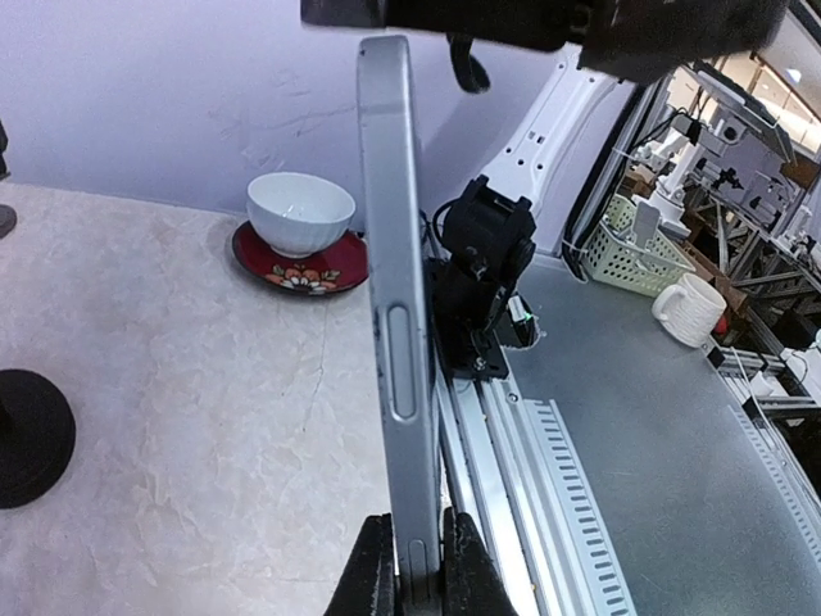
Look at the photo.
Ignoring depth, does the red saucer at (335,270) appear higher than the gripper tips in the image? Yes.
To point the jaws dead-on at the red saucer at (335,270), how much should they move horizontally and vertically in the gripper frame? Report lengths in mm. Left 83 mm, then down 92 mm.
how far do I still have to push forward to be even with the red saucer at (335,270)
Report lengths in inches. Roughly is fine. 16 in.
